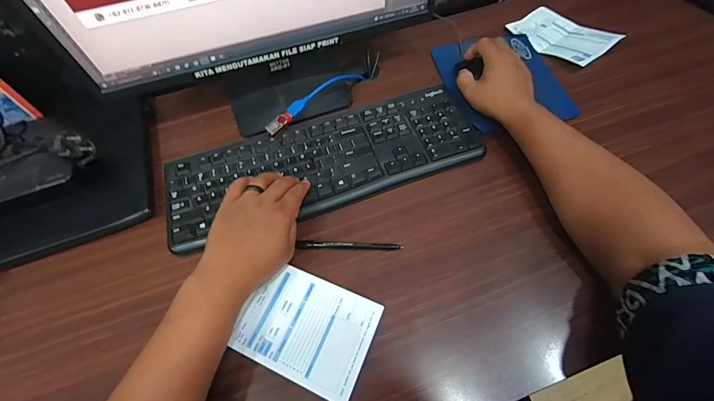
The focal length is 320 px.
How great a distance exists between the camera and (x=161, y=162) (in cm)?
49.2

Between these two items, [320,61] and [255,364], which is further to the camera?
[320,61]

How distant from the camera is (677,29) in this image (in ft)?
2.340

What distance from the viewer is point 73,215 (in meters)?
0.480

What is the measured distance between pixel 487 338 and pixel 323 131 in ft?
1.128

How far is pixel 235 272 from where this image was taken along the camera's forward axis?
0.315 metres

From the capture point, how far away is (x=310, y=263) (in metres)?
0.396

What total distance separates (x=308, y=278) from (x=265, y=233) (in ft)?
0.281

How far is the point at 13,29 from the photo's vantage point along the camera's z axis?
450mm

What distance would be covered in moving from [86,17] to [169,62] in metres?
0.093

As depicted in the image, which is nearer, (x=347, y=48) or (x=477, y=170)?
(x=477, y=170)

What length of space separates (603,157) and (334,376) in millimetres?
382

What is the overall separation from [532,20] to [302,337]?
0.688 m

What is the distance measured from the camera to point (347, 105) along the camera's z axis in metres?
0.520

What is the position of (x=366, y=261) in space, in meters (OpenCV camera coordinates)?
(0.011, 0.074, 0.397)

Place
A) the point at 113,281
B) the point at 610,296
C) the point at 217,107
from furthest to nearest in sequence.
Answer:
the point at 217,107 > the point at 113,281 > the point at 610,296

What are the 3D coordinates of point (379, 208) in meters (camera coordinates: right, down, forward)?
(0.030, 0.010, 0.421)

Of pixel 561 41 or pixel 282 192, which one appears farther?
pixel 561 41

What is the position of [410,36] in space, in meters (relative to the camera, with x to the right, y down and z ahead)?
(0.101, -0.307, 0.606)

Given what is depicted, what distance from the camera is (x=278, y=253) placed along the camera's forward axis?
0.342 m

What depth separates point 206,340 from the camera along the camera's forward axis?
292mm

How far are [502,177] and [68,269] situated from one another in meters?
0.598

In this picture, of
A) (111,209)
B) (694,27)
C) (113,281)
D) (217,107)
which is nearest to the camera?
(113,281)
